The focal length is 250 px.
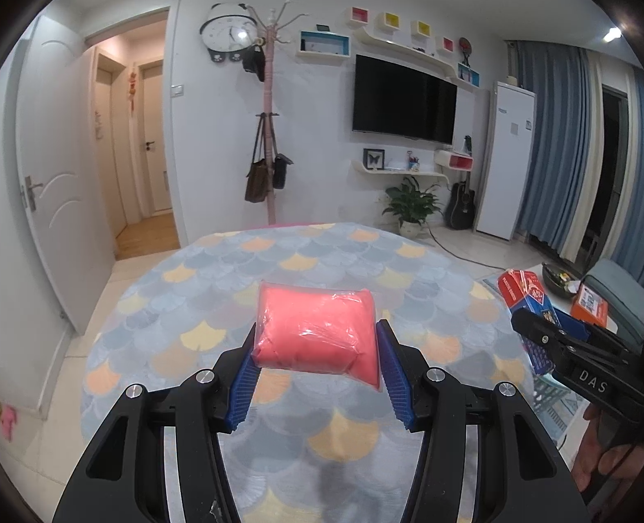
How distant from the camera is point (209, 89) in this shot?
1231 millimetres

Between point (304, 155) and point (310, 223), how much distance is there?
53.9 centimetres

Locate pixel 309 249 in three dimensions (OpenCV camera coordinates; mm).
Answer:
(-21, -21, 427)

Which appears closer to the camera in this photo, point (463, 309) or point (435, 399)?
point (435, 399)

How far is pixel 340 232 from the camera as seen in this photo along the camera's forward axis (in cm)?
48.2

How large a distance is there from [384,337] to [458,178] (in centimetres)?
271.2

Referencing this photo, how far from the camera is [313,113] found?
1550 mm

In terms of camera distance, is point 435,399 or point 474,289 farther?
point 474,289

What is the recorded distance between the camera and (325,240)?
17.84 inches

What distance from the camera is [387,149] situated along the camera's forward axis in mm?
1875

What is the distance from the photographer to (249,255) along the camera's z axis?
40.6 cm

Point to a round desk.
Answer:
(199, 321)

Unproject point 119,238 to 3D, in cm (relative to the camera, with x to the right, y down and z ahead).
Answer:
(-224.9, -26.7, 212.1)

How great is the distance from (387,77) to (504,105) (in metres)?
1.299

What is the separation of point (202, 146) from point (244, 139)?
0.958ft

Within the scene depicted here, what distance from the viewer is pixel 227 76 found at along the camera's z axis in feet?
4.023

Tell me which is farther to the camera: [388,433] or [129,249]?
[129,249]

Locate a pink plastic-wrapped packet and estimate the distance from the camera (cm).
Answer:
(316, 329), 10.3 cm

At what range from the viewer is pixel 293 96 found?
1450mm
